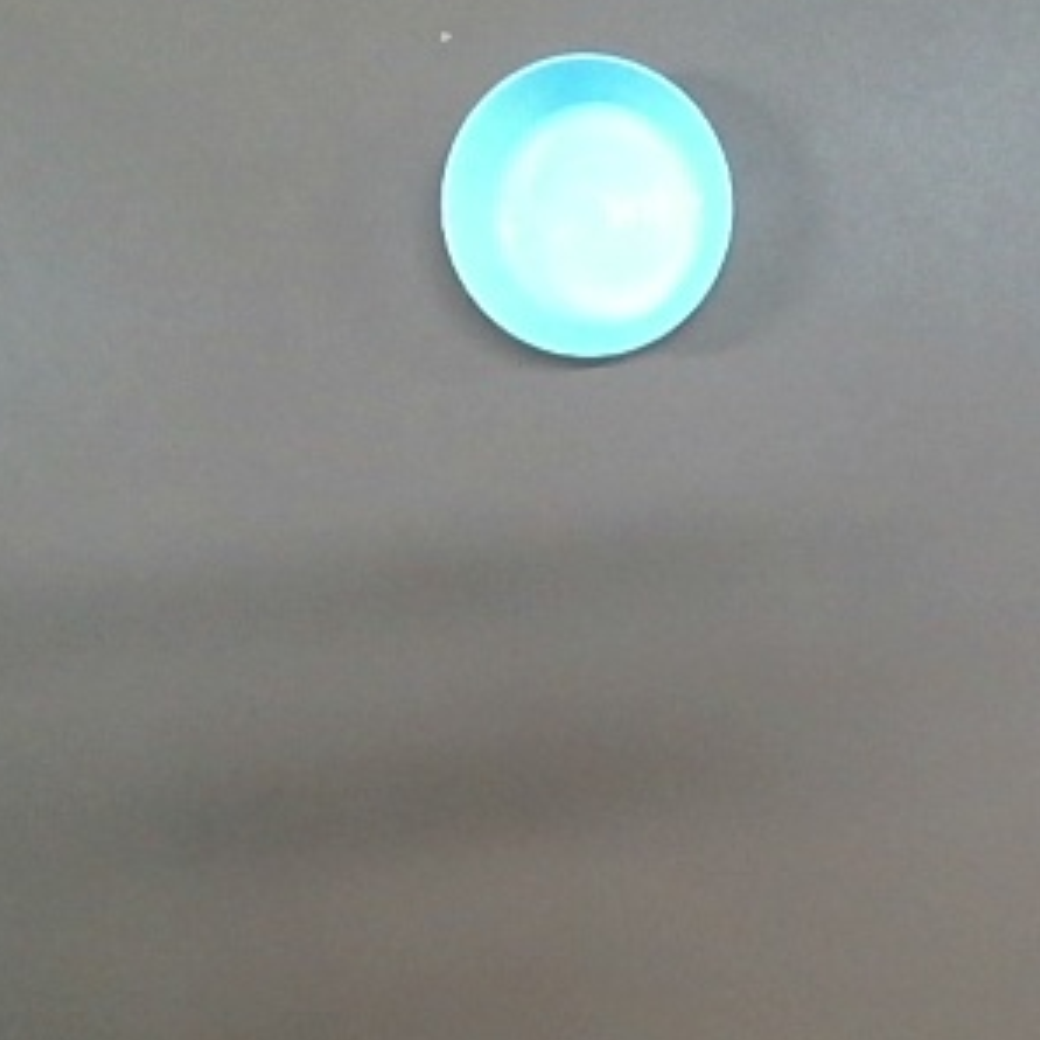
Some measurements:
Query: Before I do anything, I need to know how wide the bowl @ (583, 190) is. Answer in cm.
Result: Something like 12.2 centimeters.
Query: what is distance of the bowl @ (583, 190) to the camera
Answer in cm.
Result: The camera is 59.0 centimeters from the bowl @ (583, 190).
